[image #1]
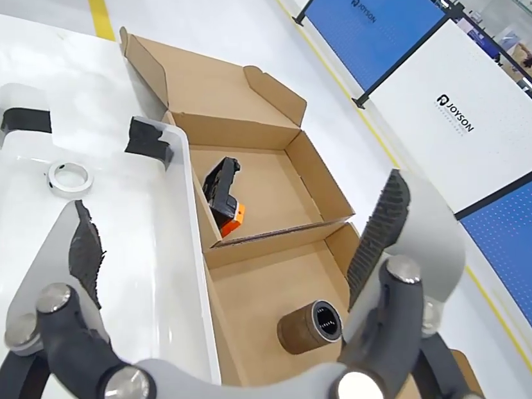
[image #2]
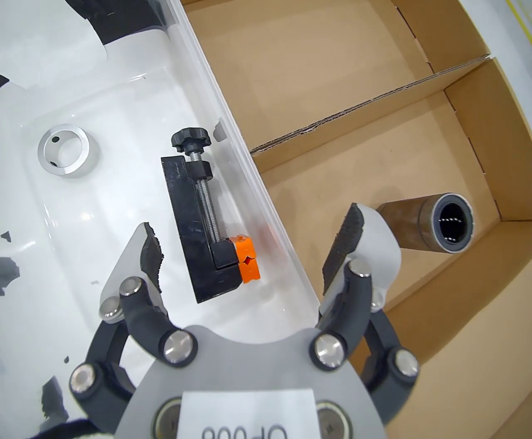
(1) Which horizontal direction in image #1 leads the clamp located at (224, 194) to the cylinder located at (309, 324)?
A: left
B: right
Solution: B
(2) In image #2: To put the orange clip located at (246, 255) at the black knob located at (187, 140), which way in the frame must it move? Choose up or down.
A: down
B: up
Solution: B
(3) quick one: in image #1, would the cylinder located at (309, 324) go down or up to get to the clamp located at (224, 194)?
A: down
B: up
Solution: B
